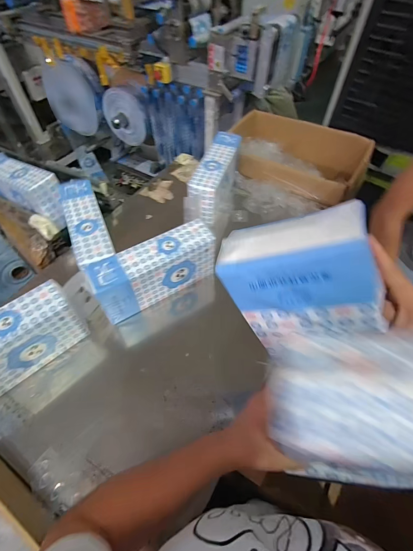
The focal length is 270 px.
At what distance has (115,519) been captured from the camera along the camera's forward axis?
308 mm

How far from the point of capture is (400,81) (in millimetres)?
1298

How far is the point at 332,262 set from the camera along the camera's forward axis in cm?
26.7

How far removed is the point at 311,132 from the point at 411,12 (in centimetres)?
62.4

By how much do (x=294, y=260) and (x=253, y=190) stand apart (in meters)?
0.833

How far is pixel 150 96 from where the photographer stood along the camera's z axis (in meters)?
1.593

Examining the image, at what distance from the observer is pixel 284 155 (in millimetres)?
1228

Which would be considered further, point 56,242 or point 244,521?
point 56,242

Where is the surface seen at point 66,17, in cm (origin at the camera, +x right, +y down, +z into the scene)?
(-77.4, -143.1, 150.5)

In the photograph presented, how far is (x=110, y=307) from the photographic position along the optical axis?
0.672 metres

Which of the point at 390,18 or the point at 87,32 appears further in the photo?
the point at 87,32

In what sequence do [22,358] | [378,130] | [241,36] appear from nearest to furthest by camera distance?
[22,358], [241,36], [378,130]

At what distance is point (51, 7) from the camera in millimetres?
1846

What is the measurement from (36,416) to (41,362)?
0.379 feet

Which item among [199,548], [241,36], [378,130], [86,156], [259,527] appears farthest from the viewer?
[86,156]

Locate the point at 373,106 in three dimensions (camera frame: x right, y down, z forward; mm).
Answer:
(876, -888, 1425)

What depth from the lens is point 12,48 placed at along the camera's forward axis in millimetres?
2005

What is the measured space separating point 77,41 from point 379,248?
207.0 cm

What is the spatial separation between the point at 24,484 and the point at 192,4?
68.60 inches

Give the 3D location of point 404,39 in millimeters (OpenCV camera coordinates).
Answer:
(880, -1052, 1209)

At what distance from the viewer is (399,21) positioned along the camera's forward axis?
1183mm

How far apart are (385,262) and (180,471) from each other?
356 mm
